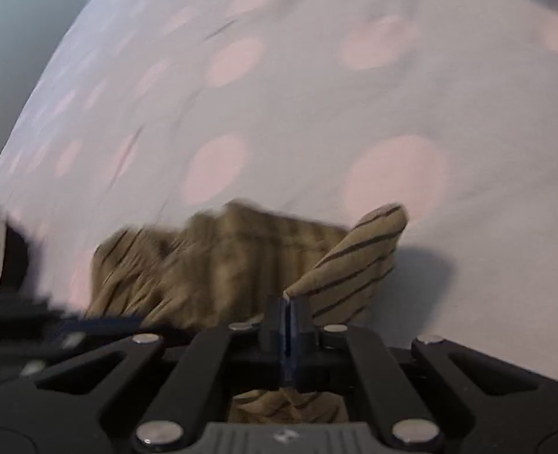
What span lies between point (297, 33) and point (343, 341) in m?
0.378

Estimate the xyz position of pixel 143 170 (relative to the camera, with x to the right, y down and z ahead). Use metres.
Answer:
(-0.142, -0.058, 0.441)

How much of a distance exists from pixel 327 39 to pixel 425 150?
0.563 feet

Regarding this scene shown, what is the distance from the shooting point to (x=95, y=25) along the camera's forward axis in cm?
99.0

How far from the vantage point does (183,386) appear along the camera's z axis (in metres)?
0.070

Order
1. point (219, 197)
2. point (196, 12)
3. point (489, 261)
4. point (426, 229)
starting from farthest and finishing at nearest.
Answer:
point (196, 12), point (219, 197), point (426, 229), point (489, 261)

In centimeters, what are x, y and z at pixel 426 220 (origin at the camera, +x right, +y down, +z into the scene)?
(8.4, -0.3, 24.0)

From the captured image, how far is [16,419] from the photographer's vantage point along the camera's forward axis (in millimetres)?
54

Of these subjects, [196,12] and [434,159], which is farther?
[196,12]

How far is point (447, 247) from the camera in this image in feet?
0.739

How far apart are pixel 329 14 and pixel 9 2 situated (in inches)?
91.11

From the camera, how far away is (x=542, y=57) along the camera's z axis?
236mm

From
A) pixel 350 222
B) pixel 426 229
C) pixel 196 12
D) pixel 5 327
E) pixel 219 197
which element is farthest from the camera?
pixel 196 12

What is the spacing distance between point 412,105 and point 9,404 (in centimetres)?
28.6

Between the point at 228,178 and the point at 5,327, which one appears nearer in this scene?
the point at 5,327

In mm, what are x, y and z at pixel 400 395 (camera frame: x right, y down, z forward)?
(20, 28, 67)

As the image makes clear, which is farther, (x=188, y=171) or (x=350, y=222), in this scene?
(x=188, y=171)

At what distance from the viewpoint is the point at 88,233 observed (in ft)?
1.471

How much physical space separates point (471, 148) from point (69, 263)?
41.3cm

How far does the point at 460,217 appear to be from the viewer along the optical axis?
8.97 inches

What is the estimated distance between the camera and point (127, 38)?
736 millimetres

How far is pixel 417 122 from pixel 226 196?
0.519 ft

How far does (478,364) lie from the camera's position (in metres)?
0.079
